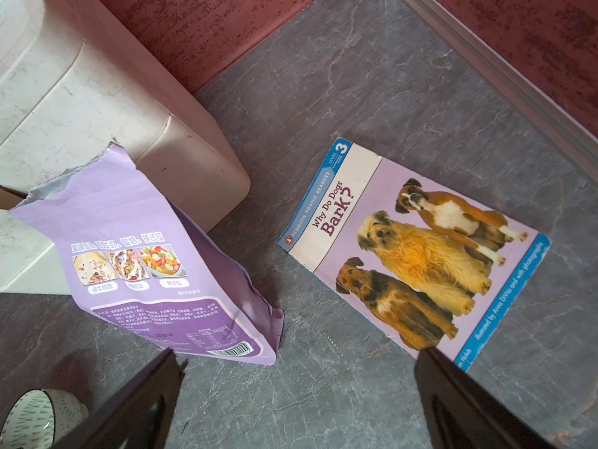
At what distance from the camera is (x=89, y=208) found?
189 mm

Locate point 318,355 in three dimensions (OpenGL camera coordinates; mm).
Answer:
(21, -136, -284)

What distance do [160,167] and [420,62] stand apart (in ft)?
1.129

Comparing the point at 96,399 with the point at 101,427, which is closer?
the point at 101,427

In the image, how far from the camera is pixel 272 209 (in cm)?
35.4

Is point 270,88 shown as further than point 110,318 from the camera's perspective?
Yes

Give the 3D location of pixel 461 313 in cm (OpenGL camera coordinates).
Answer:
(15.1, -7.7, -23.9)

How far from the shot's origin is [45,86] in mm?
169

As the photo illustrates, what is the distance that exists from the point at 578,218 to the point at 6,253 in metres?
0.540

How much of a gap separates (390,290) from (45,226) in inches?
12.94

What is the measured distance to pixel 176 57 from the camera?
45.0cm

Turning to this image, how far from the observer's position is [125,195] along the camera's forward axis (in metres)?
0.173

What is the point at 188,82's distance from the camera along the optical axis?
19.42 inches

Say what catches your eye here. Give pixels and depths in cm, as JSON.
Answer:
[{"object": "dog book", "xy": [417, 248], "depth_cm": 26.4}]

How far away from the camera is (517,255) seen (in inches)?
9.00

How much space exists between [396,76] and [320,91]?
0.106 m

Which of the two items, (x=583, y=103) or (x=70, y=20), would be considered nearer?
(x=70, y=20)

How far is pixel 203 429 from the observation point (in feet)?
1.006
